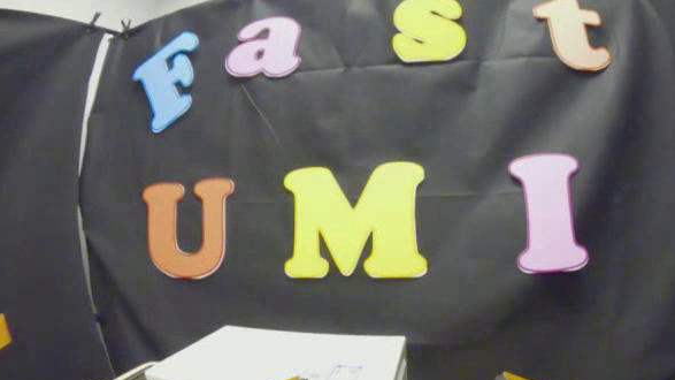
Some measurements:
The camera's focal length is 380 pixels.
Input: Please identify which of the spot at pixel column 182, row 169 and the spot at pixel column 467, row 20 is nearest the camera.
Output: When the spot at pixel column 182, row 169 and the spot at pixel column 467, row 20 are compared by distance to the camera, the closer is the spot at pixel column 467, row 20.
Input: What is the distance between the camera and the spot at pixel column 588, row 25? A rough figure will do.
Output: The distance between the lens and the spot at pixel column 588, row 25 is 75 cm.
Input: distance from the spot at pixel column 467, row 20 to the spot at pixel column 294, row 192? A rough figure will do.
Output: The distance separating the spot at pixel column 467, row 20 and the spot at pixel column 294, row 192 is roughly 71 cm.
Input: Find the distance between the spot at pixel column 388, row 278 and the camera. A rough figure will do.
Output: The picture puts the spot at pixel column 388, row 278 at a depth of 86 cm.
